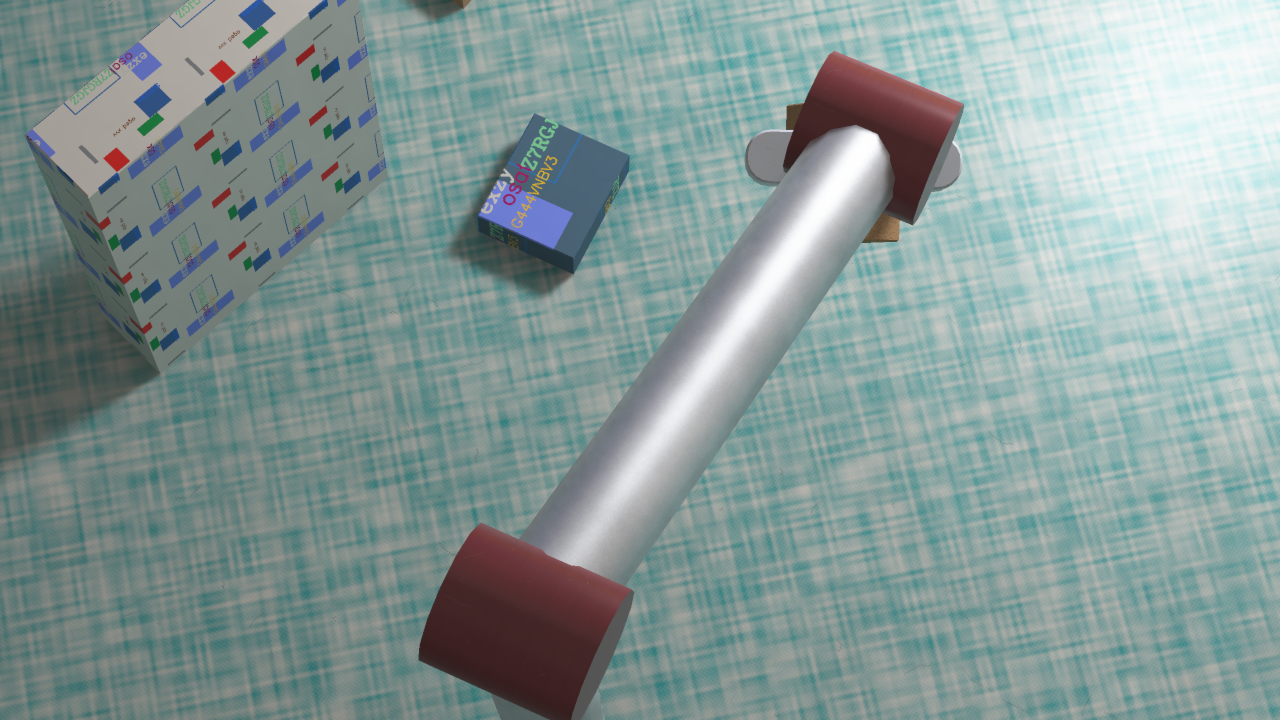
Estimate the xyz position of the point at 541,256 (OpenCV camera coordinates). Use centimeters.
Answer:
(-6.5, -6.8, 180.6)

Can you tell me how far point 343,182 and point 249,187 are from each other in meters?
0.115

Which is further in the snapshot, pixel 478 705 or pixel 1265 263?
pixel 1265 263

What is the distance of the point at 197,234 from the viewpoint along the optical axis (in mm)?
1668

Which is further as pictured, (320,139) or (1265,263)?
(1265,263)

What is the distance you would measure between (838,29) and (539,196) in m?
0.248

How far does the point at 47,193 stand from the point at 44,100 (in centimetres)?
7.0

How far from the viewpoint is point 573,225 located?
1.793 metres

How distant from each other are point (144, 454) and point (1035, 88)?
64.5cm

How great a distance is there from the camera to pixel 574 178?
180.5 centimetres

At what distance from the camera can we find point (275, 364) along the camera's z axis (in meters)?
1.782

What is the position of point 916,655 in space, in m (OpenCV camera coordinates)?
(0.173, 0.185, 1.717)

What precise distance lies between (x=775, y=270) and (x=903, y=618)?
1.992 feet

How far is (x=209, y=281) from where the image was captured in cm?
173.1

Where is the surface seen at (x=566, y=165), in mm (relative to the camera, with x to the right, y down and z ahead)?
(-49, -128, 1808)

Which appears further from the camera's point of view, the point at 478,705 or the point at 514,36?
the point at 514,36

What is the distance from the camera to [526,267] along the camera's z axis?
1.810 m

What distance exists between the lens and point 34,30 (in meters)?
1.869

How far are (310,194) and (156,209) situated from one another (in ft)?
0.559

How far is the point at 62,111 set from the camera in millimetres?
1544

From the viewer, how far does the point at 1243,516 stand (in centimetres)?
175.3
